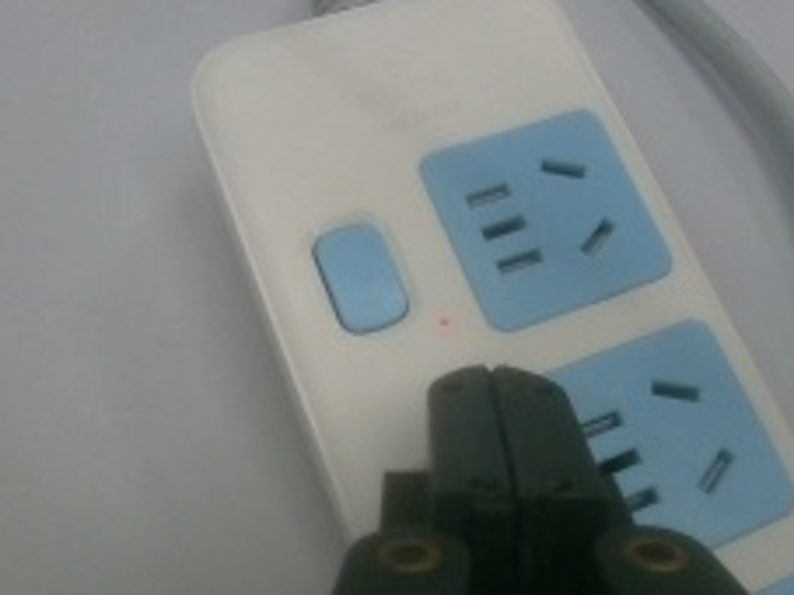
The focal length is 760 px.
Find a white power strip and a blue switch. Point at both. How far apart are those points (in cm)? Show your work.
White power strip: pixel (383, 155), depth ≈ 12.7 cm
Blue switch: pixel (358, 278), depth ≈ 12.0 cm
Gap across the image ≈ 2.2 cm
Depth gap = 12.7 - 12.0 = 0.7 cm
Total distance = √(gap across the image² + depth gap²) = √(2.2² + 0.7²) = 2.3 cm
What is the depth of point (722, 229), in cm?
16.4
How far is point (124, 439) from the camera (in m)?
0.138
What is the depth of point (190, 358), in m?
0.143
